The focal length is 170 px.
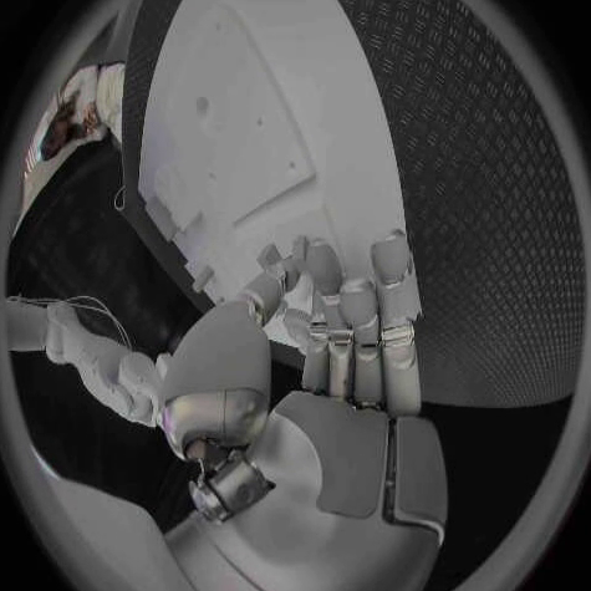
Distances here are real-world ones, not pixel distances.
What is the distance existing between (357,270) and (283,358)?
0.372 meters

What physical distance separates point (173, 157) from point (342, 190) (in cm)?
18.0

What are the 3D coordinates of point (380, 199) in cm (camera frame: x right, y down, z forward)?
(5.3, -4.8, 9.1)

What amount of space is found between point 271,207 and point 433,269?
13.6cm

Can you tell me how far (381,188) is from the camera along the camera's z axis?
0.086 meters

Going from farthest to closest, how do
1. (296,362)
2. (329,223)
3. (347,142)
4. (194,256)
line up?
1. (296,362)
2. (194,256)
3. (329,223)
4. (347,142)

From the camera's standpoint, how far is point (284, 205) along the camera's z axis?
0.127m

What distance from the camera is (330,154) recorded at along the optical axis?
3.44 inches

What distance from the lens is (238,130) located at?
3.55 inches

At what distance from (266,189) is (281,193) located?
1.2cm

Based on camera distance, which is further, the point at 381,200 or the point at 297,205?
the point at 297,205

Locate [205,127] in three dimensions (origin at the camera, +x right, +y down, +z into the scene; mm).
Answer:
(-71, -106, 96)

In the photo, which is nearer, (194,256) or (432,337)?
(432,337)

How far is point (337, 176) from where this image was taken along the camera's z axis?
94mm

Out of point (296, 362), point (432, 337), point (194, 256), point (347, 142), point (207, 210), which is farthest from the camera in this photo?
point (296, 362)

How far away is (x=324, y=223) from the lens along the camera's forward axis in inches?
4.45

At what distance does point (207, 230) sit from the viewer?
0.200 m

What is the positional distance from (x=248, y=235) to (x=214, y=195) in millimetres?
47

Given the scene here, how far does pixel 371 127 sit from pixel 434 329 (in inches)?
6.27

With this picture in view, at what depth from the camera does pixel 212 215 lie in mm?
175

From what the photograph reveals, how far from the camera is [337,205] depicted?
0.107 metres

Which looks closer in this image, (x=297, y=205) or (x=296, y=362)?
(x=297, y=205)

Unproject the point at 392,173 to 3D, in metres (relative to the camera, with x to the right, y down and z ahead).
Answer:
(0.056, -0.057, 0.078)
